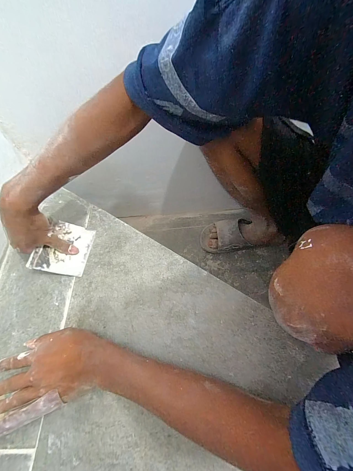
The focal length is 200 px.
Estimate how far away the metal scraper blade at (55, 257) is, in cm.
37.7
